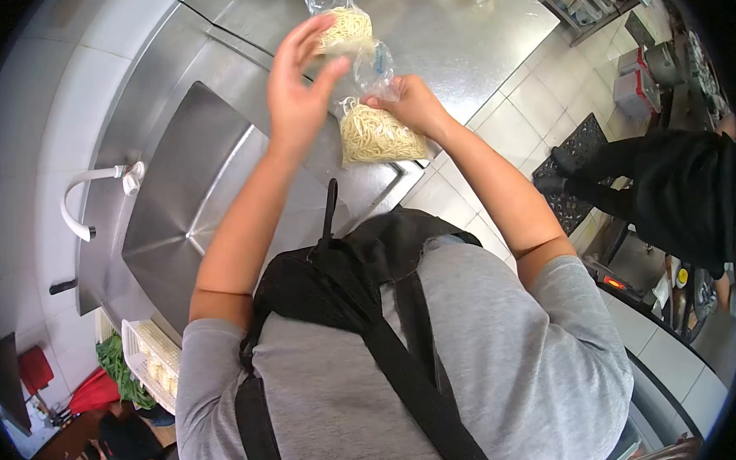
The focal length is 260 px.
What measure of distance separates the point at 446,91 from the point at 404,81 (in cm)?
12.6

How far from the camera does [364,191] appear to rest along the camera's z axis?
1.429 feet

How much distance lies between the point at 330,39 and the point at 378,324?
0.41 metres

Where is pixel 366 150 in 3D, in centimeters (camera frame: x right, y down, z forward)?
(-0.2, -11.4, 35.8)

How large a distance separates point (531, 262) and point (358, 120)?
0.975ft

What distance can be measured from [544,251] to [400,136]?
0.24m

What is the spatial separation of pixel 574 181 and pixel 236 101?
1584 mm

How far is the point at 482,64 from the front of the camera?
37.0cm

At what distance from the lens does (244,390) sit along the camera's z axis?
156 mm

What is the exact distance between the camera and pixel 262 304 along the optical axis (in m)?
0.22

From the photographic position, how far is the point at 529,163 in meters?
1.14

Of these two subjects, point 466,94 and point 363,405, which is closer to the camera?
point 363,405

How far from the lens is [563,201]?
1.15 metres

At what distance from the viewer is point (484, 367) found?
0.15m

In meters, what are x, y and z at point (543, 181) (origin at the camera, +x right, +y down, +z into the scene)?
(0.939, -0.272, 1.142)

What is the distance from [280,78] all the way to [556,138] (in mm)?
1475

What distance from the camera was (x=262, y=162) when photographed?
254 mm

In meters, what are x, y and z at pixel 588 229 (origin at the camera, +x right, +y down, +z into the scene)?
(1.320, -0.026, 1.130)

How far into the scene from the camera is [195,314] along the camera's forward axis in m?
0.25
